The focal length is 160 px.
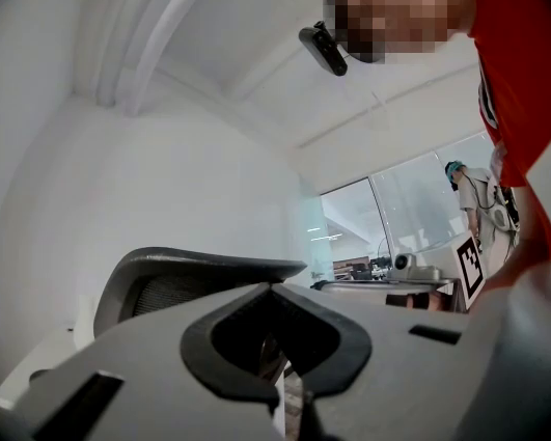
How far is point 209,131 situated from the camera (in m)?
1.286

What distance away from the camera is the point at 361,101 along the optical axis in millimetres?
1670

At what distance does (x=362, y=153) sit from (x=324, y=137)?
0.644 m

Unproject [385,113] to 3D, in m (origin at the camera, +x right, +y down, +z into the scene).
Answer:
(1.605, -1.516, 1.706)

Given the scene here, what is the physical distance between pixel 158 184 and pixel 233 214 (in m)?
0.656

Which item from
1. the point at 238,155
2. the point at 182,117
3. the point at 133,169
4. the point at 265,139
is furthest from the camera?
the point at 265,139

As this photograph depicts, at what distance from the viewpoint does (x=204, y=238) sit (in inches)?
43.91

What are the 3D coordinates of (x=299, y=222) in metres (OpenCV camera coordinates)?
(0.310, 0.028, 2.018)

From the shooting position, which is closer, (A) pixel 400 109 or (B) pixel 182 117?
(B) pixel 182 117

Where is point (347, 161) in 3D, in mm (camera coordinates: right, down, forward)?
(1140, -926, 2259)

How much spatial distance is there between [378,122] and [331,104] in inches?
30.05

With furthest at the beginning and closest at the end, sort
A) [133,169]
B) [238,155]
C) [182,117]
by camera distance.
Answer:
[238,155]
[182,117]
[133,169]

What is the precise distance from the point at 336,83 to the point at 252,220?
2023 mm

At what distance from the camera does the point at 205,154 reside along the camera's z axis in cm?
123.2

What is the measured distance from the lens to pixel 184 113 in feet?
3.593

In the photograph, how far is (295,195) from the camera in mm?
2087

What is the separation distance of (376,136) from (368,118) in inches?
11.21

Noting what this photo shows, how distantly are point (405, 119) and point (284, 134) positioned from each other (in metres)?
1.837

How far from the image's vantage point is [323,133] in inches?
84.27

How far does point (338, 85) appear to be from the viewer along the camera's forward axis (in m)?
1.545

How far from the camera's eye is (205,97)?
1.281 m

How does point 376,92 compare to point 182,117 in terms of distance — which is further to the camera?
point 376,92

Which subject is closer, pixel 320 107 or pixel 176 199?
pixel 176 199
